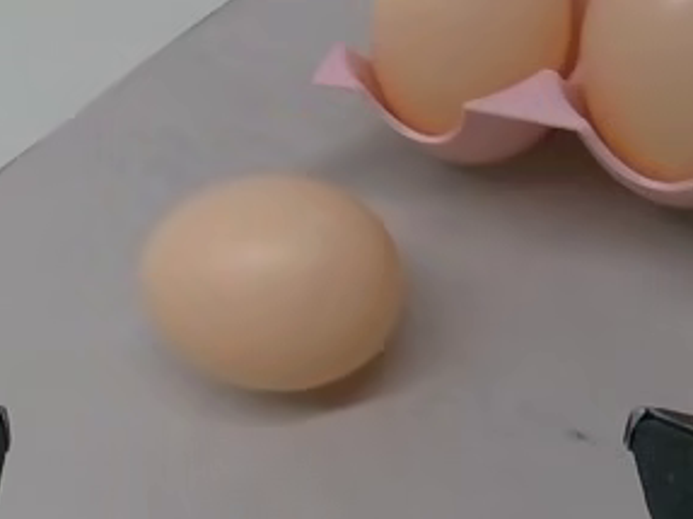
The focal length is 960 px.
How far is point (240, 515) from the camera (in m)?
0.169
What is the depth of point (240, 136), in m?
0.235
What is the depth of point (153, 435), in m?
0.186
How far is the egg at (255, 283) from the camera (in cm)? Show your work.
Real span ≈ 4.7 cm
Edge pixels: (143, 283), (406, 283)
Apparent span = 406 - 143 = 263 px
Distance = focal length × real span / apparent span = 960 × 4.7 / 263 = 17.2 cm
